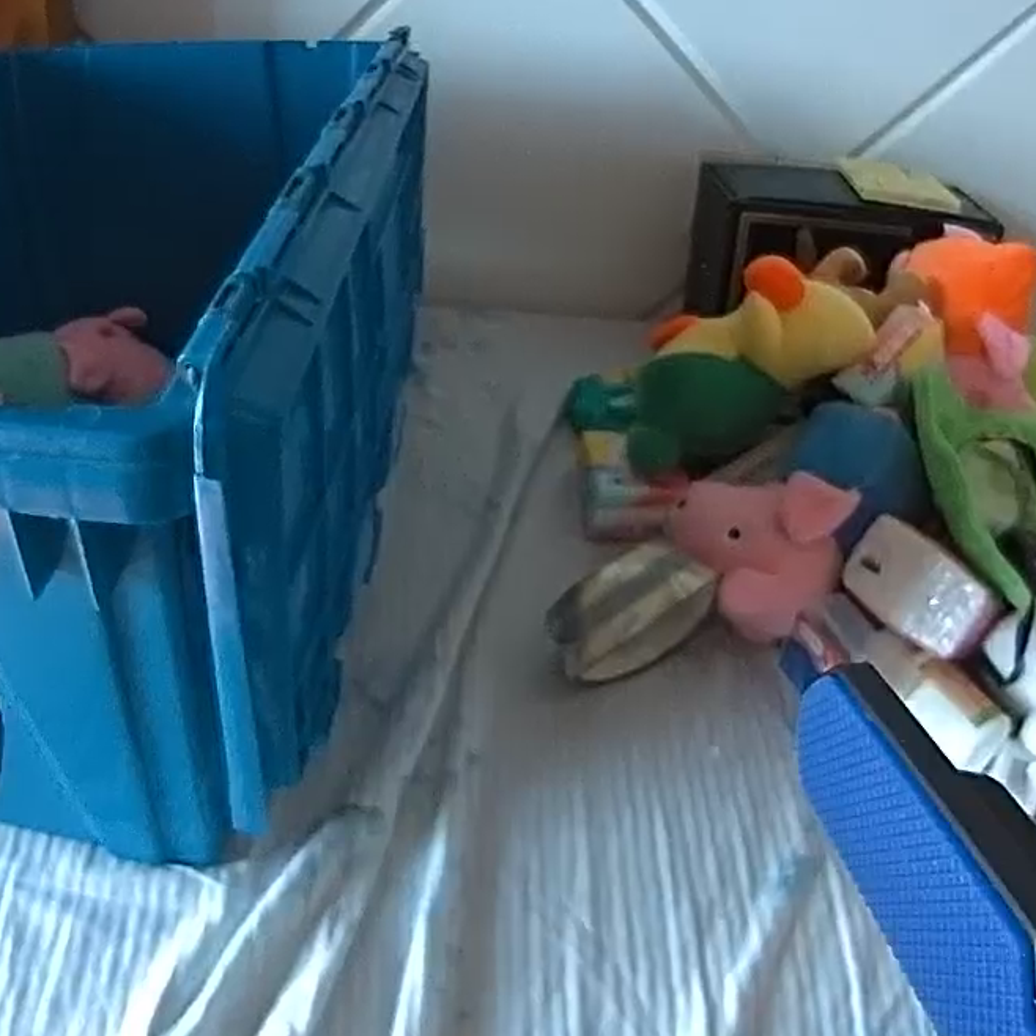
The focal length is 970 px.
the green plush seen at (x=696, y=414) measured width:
0.081 m
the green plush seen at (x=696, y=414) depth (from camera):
0.651 m
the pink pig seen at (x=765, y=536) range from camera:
0.567 m
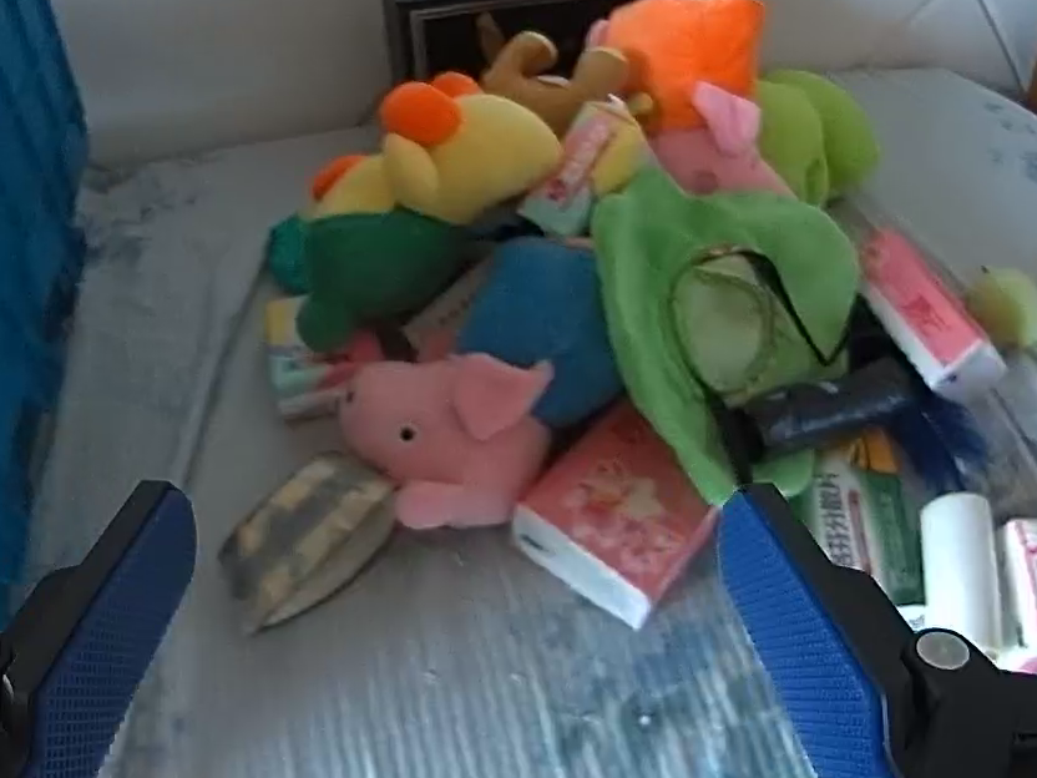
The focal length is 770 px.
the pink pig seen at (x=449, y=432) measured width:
0.110 m
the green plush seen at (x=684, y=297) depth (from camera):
0.422 m
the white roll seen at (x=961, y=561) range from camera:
0.343 m
